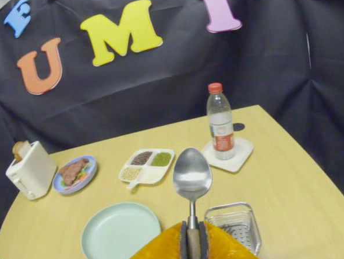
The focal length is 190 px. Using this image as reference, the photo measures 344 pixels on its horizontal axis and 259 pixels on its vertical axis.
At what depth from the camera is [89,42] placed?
2.542 ft

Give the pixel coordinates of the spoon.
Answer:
(192,178)

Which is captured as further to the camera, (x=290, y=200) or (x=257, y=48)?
(x=257, y=48)

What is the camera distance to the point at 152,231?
0.340 metres

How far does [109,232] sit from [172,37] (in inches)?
35.07

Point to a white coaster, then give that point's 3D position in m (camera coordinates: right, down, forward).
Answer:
(236, 158), at (0.177, 0.092, 0.491)

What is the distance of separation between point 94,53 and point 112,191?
2.413ft

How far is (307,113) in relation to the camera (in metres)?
0.868

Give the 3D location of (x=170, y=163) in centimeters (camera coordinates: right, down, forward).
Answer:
(-0.7, 11.5, 55.3)

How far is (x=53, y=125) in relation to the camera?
3.050 ft

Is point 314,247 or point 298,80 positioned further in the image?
point 298,80

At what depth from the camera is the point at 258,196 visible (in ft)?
1.185

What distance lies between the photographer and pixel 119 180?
1.819ft

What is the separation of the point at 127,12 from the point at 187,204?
3.108ft

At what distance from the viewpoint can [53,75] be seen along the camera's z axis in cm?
81.9

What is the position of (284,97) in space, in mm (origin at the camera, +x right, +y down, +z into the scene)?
(586, -204, 857)

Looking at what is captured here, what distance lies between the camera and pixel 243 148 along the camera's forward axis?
1.711 ft

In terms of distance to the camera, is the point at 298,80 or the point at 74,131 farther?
the point at 74,131

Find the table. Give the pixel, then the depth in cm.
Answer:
(287, 189), 34.7 cm

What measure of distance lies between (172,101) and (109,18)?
60.6 cm
